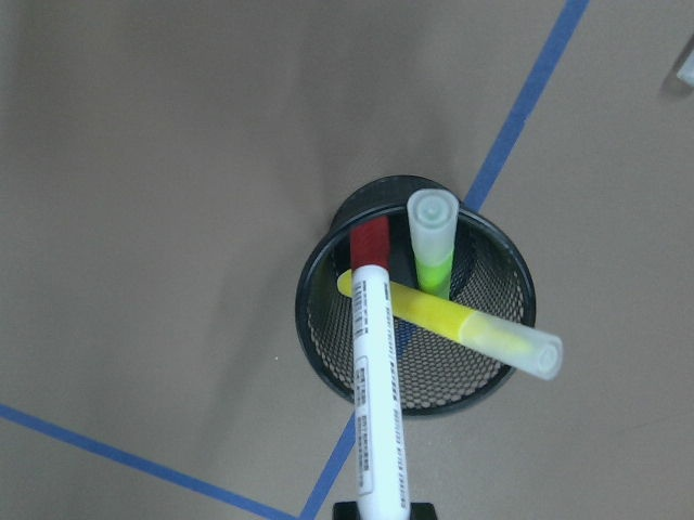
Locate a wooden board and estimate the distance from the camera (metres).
No wooden board in view.
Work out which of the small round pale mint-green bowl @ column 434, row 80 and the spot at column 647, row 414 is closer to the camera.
Not found.
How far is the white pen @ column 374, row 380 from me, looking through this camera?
0.166 m.
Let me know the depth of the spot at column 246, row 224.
0.282 m.
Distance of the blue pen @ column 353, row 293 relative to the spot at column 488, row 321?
Not in this picture.
